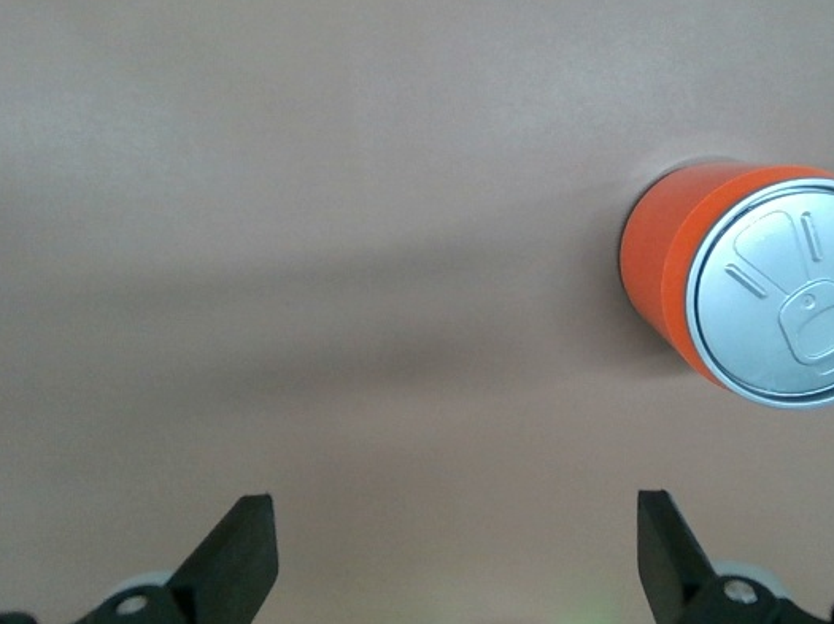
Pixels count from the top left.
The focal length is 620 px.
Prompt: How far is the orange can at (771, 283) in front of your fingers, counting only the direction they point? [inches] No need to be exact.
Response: 10 inches

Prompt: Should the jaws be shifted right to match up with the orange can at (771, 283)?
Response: yes

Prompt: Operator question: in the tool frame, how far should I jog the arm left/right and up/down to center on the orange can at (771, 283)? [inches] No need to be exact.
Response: 8 inches right / 1 inch up

